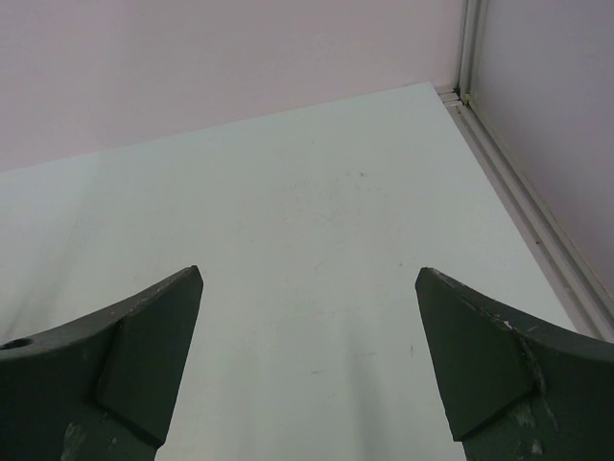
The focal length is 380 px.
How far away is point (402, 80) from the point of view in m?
0.715

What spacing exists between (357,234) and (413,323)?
0.478 ft

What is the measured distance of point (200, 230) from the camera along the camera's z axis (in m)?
0.569

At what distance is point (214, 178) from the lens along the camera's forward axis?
2.118 feet

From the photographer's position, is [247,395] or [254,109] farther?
[254,109]

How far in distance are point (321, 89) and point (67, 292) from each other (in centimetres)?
54.9

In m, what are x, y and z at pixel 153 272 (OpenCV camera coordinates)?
(-0.223, 0.056, 0.531)

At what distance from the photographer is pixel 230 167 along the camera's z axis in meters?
0.658

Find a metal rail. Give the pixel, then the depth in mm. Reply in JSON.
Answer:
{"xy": [517, 192], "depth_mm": 527}

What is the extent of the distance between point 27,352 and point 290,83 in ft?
2.316

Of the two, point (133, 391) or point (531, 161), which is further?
point (531, 161)

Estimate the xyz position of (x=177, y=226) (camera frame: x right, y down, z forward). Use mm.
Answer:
(-210, -11, 586)

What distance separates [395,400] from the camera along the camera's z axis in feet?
1.199

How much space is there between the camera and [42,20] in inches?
23.59

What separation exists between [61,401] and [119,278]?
0.523 metres

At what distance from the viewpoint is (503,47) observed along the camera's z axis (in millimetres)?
581

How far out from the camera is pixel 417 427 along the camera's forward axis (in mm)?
347

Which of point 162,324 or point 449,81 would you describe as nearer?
point 162,324
